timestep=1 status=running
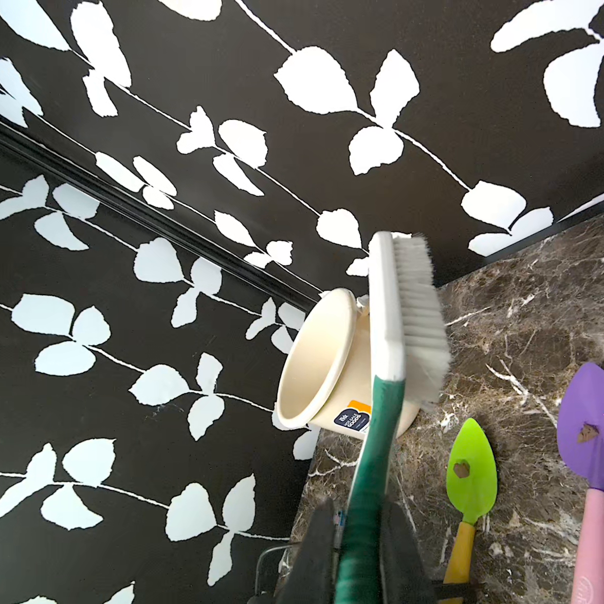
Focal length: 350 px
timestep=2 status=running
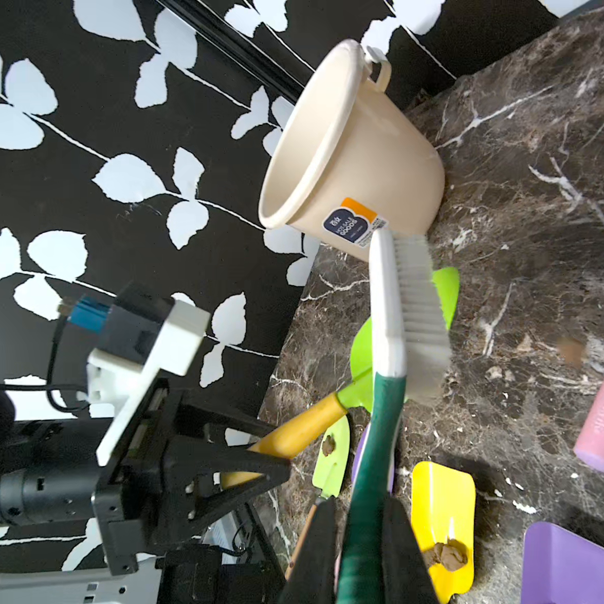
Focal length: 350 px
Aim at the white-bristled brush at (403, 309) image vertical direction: up
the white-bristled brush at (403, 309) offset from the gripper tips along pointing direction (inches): 2.2
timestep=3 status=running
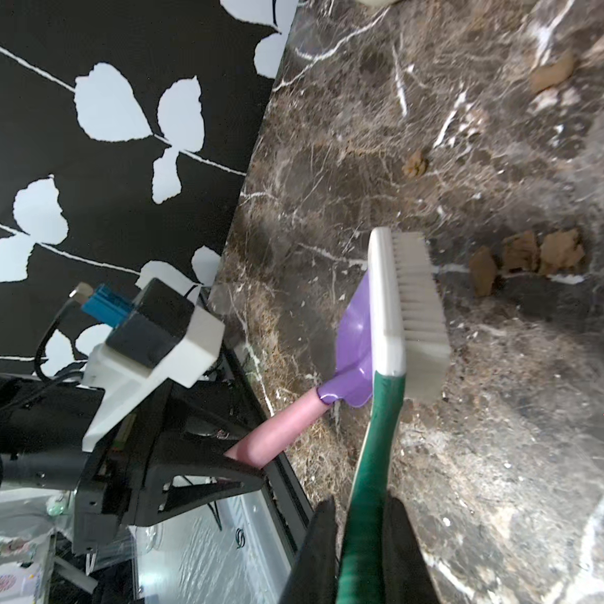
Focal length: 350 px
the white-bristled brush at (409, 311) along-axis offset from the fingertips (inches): 2.4
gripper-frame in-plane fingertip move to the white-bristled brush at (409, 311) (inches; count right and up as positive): +0.8, +1.1
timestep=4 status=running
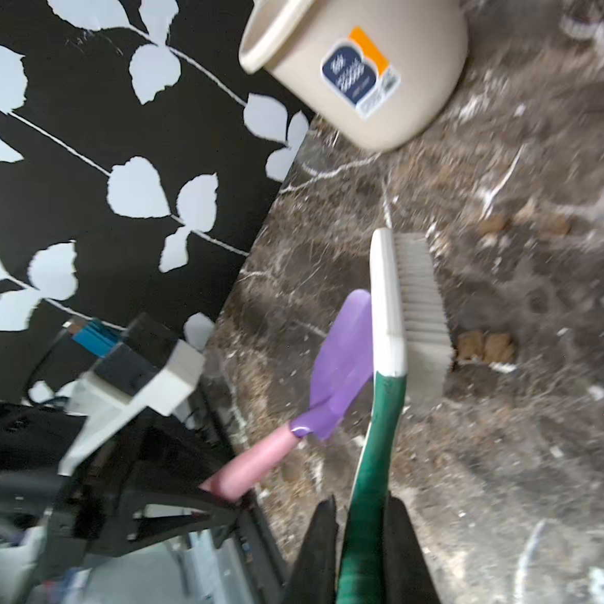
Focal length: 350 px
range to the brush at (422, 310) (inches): 5.5
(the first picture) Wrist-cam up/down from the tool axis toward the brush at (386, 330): up
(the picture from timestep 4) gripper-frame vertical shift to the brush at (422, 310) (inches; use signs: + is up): +1.1
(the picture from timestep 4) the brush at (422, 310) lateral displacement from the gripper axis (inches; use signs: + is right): +1.0
